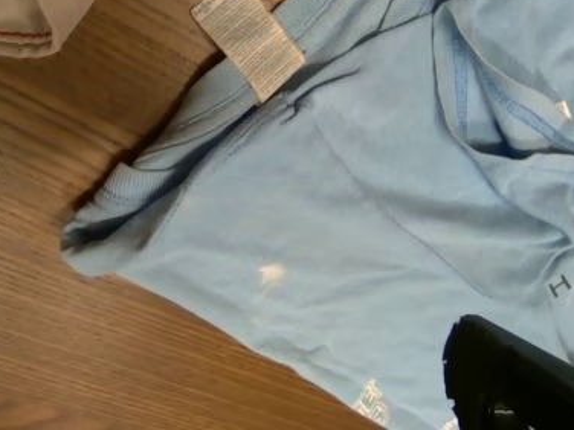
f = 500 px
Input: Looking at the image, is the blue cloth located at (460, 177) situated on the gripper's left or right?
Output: Right.
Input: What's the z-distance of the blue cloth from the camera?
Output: Approximately 25.3 cm.
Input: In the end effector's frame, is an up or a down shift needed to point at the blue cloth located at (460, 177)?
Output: Down.
